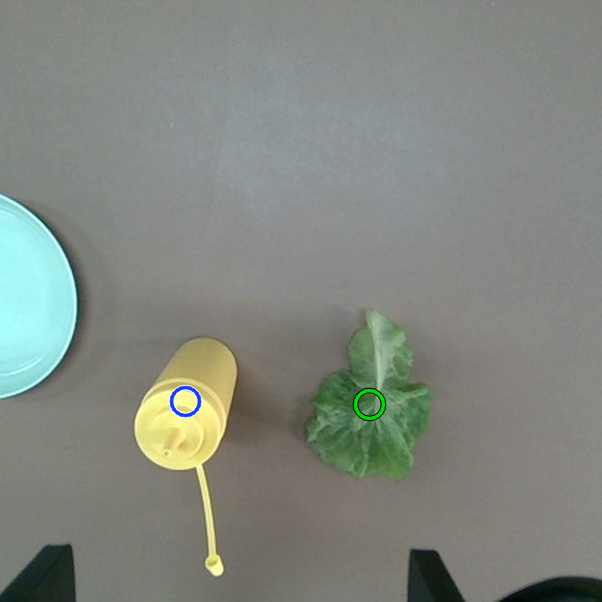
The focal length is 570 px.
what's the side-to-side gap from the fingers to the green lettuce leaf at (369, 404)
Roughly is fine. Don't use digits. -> right by ten centimetres
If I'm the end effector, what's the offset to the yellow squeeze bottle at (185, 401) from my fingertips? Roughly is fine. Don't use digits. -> left by six centimetres; up by zero centimetres; forward by twenty-three centimetres
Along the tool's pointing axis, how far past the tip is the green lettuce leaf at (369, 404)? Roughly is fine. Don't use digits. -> thirty-eight centimetres
